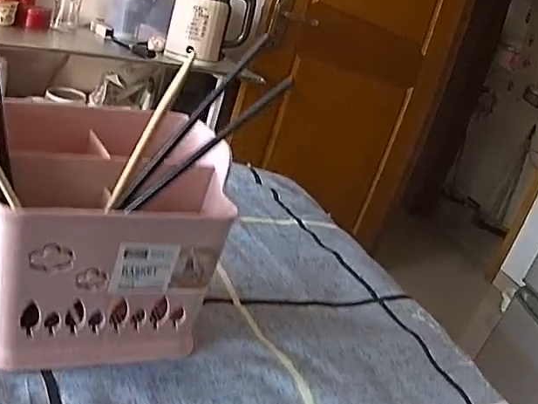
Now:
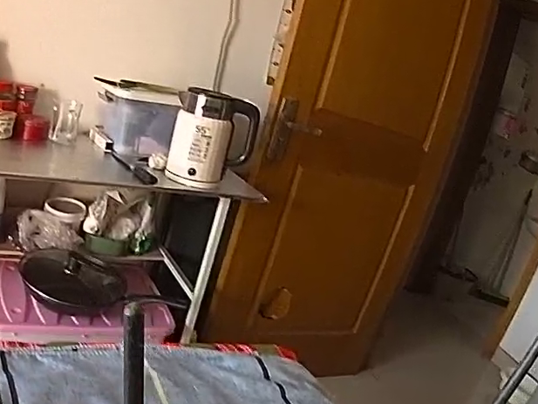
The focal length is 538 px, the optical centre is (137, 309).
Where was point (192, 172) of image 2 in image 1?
[189, 49]
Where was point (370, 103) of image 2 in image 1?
[366, 1]
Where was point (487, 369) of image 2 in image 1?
[489, 291]
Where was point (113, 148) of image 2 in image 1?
[113, 35]
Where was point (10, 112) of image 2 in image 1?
[12, 1]
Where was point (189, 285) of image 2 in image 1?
hidden
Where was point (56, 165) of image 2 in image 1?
[57, 44]
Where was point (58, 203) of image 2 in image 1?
[59, 92]
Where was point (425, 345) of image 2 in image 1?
[426, 263]
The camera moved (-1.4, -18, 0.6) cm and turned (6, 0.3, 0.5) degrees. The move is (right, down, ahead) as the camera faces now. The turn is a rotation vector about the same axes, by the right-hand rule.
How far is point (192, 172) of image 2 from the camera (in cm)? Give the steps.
Match in image 1: (189, 49)
Lens distortion: too large to triangulate
Depth: about 130.0 cm
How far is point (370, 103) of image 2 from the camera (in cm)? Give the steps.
Match in image 1: (366, 1)
Lens distortion: too large to triangulate
Depth: about 142.8 cm
